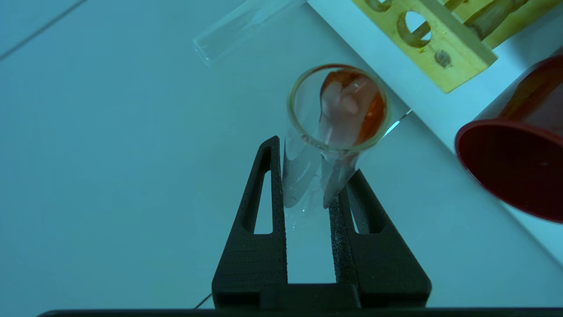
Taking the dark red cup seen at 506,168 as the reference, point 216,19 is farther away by 7.0 inches.
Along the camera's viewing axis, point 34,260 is 13.5 inches out.
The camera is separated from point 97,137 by 14.2 inches.
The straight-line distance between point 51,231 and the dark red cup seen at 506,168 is 18.7 inches.
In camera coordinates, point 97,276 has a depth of 13.5 inches.
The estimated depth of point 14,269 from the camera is 13.4 inches.
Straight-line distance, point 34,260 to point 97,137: 6.5 inches.
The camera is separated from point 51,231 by 13.7 inches.
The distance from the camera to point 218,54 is 5.9 inches.
